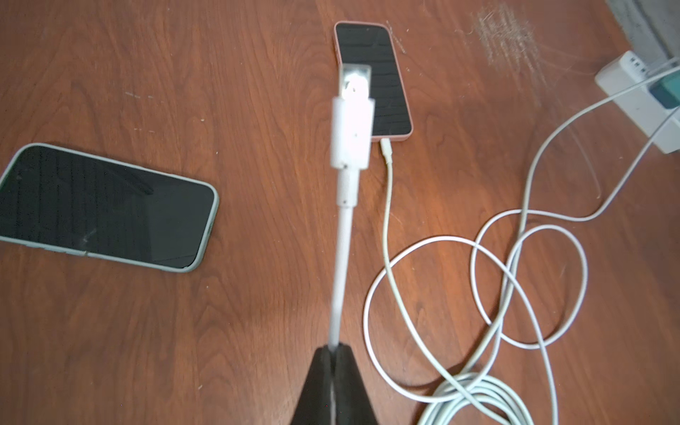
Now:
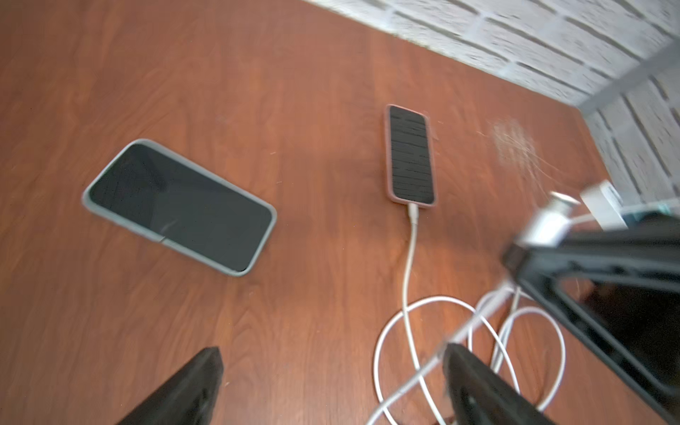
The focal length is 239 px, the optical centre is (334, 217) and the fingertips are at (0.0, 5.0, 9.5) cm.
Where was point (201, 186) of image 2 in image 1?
[117, 181]
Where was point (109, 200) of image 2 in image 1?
[13, 223]
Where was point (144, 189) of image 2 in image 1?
[50, 201]
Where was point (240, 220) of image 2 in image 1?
[176, 208]
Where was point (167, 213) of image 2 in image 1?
[84, 223]
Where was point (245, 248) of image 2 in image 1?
[190, 239]
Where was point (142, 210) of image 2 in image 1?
[54, 226]
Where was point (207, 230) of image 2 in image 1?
[138, 230]
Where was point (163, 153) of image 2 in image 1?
[63, 153]
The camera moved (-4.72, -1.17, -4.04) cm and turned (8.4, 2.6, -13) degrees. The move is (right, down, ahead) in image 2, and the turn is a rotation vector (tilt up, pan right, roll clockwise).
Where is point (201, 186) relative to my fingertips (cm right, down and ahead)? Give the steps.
Same point in image 1: (117, 181)
Lens distortion: small
Without the rotation = (117, 181) rotated by (-8.4, -2.6, 13) degrees = (113, 166)
Parallax in x = 113 - 201 = -88 px
Pixels from centre = 113 - 334 = -221 px
Depth = (focal length · move right - pixels from centre · move ahead) / parallax = (239 · (-4.72) - (-221) · (-4.04)) / (-88) = (-1128.08 - 892.84) / (-88) = -2020.92 / (-88) = 23.0 cm
Right of the camera ≈ -12.9 cm
Down from the camera ≈ -2.8 cm
Offset = (right, down, depth) - fingertips = (-12.9, -2.8, 23.0) - (0.0, 5.0, 9.5) = (-12.9, -7.8, 13.5) cm
Between the fingers? no
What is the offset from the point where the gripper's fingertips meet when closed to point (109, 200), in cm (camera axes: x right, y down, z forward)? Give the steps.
Same point in image 1: (13, 223)
Lens distortion: small
Without the rotation = (13, 223) rotated by (-8.4, -2.6, 13) degrees = (-13, 181)
Parallax in x = -13 - 109 = -122 px
Pixels from centre = -13 - 334 = -347 px
Depth = (focal length · move right - pixels from centre · move ahead) / parallax = (239 · (-4.72) - (-347) · (-4.04)) / (-122) = (-1128.08 - 1401.88) / (-122) = -2529.96 / (-122) = 20.7 cm
Right of the camera = (x - centre x) · depth / focal length = (109 - 334) · 20.7 / 239 = -19.5 cm
Down from the camera = (y - centre y) · depth / focal length = (200 - 217) · 20.7 / 239 = -1.5 cm
Offset = (right, down, depth) - fingertips = (-19.5, -1.5, 20.7) - (0.0, 5.0, 9.5) = (-19.5, -6.5, 11.2) cm
Between the fingers? no
